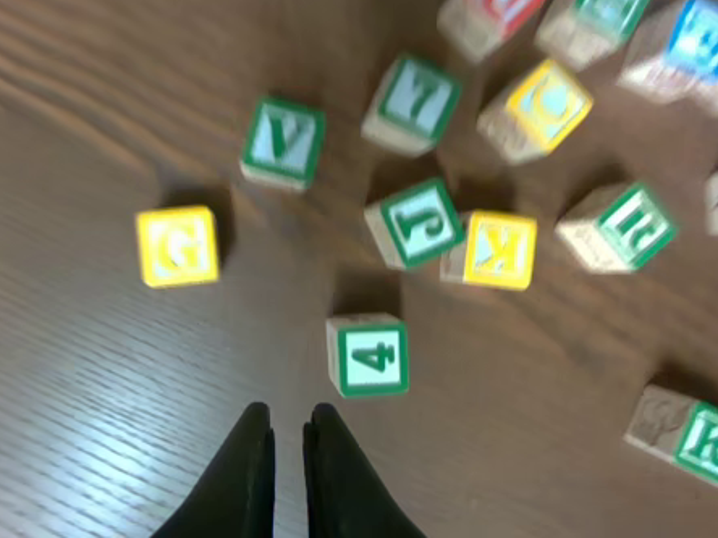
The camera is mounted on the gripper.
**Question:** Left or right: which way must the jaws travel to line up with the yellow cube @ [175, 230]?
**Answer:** In this image, the yellow cube @ [175, 230] sits on the gripper's left.

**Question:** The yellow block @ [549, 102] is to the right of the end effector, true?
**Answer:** yes

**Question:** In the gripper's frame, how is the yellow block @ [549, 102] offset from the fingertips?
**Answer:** The TCP reaches the yellow block @ [549, 102] after a tool-frame translation of 11.6 centimetres right, 2.9 centimetres up and 16.3 centimetres forward.

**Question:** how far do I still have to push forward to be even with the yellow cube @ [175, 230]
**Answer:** Along the gripper's pointing direction, the yellow cube @ [175, 230] lies ahead of the fingertips by 12.7 centimetres.

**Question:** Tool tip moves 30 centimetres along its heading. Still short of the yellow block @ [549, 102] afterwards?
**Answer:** no

